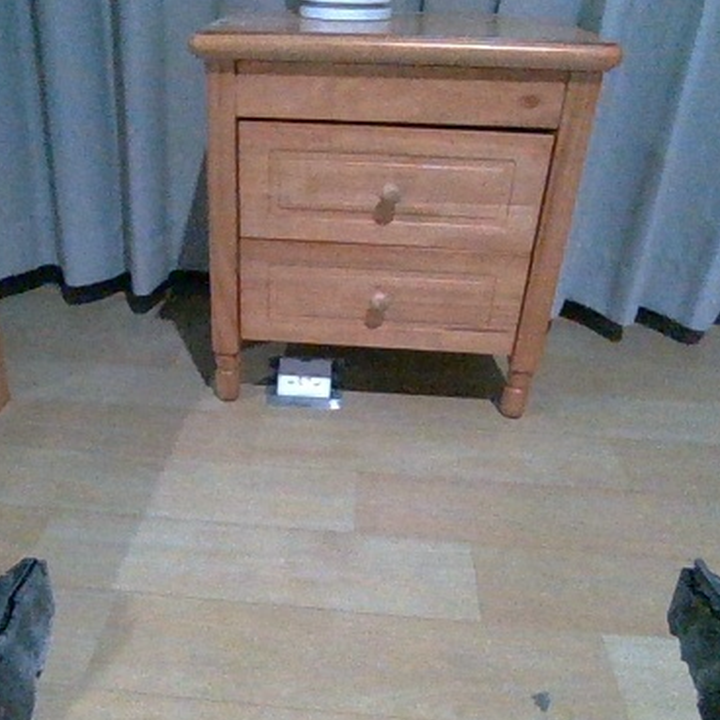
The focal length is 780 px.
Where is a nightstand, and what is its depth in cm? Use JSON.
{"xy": [396, 159], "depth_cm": 91.3}
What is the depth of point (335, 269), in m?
0.989
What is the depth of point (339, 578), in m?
0.843
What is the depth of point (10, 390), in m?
1.186
